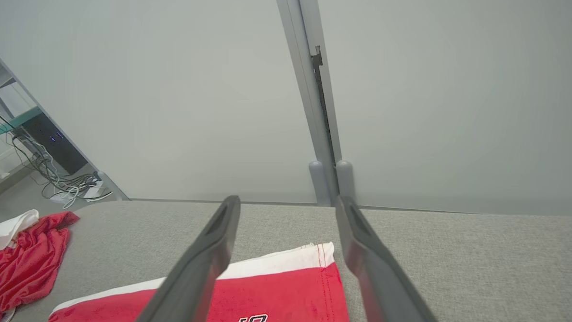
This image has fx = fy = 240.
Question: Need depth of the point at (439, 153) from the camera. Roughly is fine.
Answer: 492 mm.

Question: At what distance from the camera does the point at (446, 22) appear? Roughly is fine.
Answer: 370 mm.

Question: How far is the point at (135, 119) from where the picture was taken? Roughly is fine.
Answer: 730 mm.

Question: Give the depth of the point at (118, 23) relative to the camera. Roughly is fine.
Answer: 551 mm.

